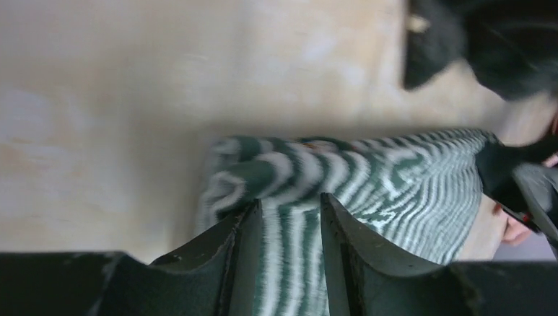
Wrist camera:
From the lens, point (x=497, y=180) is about 33 centimetres away.
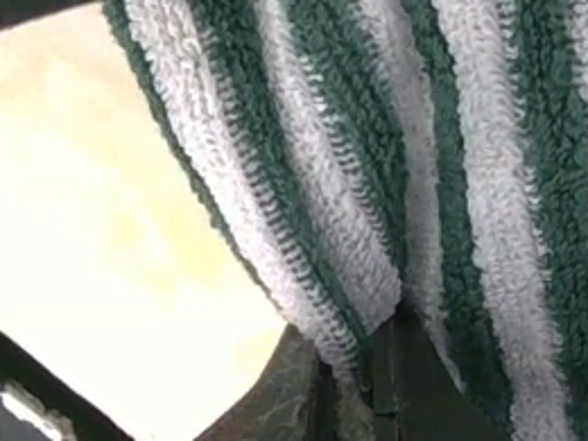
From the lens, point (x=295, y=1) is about 12 centimetres away.
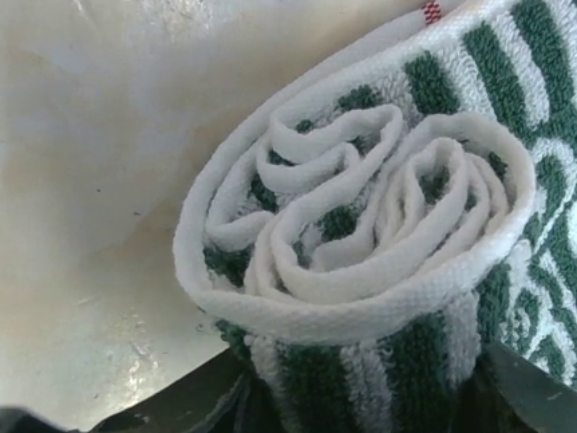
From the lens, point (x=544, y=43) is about 13 centimetres away.
